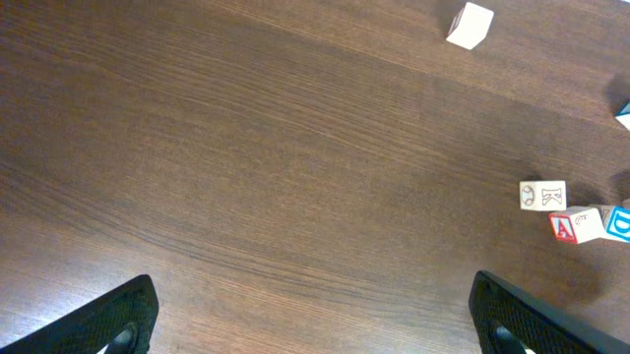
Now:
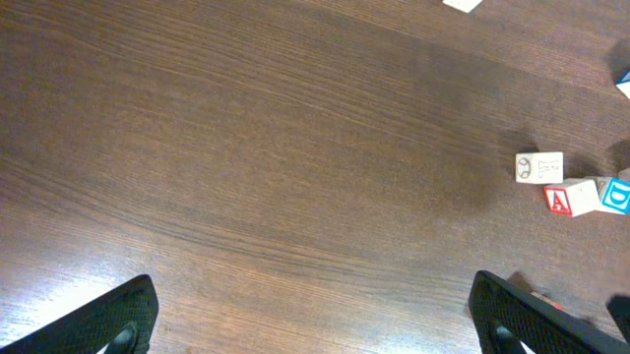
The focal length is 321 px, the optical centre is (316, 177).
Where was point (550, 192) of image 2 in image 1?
[555, 219]
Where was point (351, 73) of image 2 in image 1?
[361, 104]
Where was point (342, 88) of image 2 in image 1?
[352, 117]
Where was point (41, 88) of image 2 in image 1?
[76, 115]
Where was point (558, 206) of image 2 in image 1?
[563, 234]
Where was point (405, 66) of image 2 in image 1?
[411, 98]
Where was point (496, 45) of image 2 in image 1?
[498, 79]
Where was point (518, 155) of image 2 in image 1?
[521, 183]
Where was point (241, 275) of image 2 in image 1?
[252, 295]
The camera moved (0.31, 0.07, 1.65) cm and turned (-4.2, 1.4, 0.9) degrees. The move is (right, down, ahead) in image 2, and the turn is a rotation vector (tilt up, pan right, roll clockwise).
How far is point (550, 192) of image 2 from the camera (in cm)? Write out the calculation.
Match in image 1: (555, 219)
Lens distortion: small
With the camera's turn undone = (555, 219) rotated by (4.2, -1.4, -0.9) degrees = (542, 191)
Shift in x = 542 - 550 = -8 px, too small to triangulate
Estimated depth ~ 33.4 cm
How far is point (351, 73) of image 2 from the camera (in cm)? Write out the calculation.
Match in image 1: (361, 104)
Lens distortion: small
With the camera's turn undone = (361, 104) rotated by (4.2, -1.4, -0.9) degrees = (352, 78)
Shift in y = 78 - 73 = 5 px, too small to triangulate
Estimated depth ~ 32.9 cm
